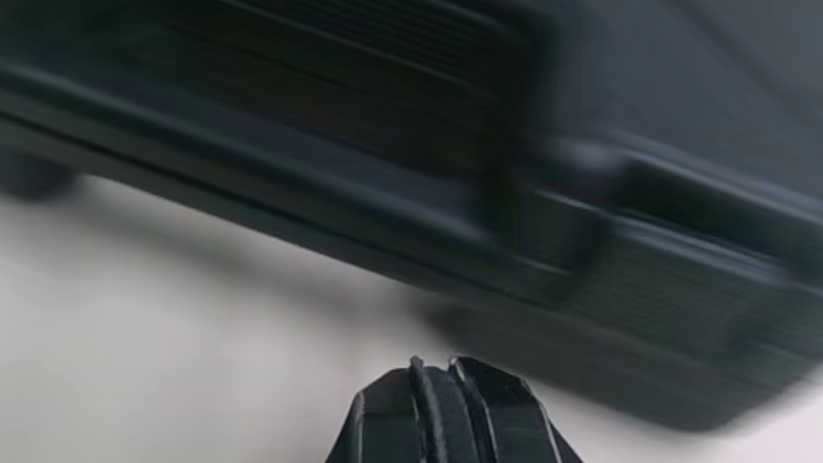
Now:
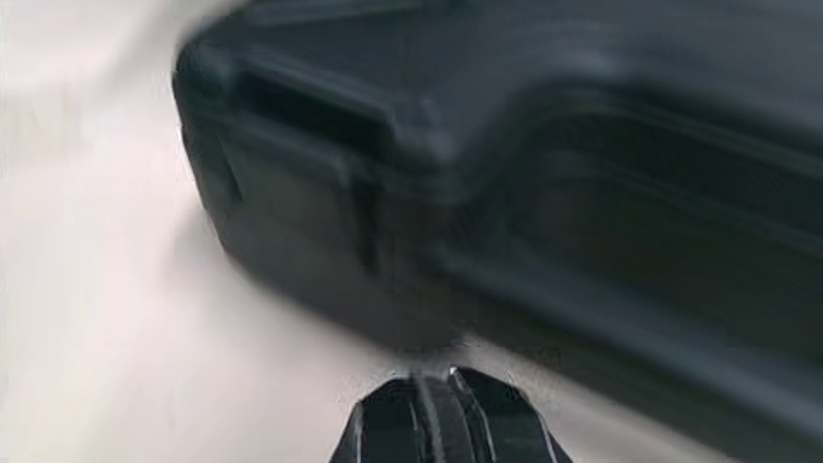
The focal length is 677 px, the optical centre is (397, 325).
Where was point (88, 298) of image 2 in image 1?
out of view
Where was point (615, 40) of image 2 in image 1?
out of view
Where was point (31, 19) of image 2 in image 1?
out of view
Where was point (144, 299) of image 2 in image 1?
out of view
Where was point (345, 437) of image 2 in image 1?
on the gripper
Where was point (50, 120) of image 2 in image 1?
out of view
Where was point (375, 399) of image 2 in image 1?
on the gripper
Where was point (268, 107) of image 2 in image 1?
out of view
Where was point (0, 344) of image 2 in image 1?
out of view
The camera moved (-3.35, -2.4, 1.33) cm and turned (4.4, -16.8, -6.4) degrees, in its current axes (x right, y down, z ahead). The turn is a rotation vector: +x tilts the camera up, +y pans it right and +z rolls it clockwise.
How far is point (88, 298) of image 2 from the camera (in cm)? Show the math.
In image 1: out of view, so can't triangulate
Estimated depth ≈ 16.1 cm
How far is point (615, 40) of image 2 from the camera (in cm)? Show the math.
In image 1: out of view, so can't triangulate
Estimated depth ≈ 12.1 cm
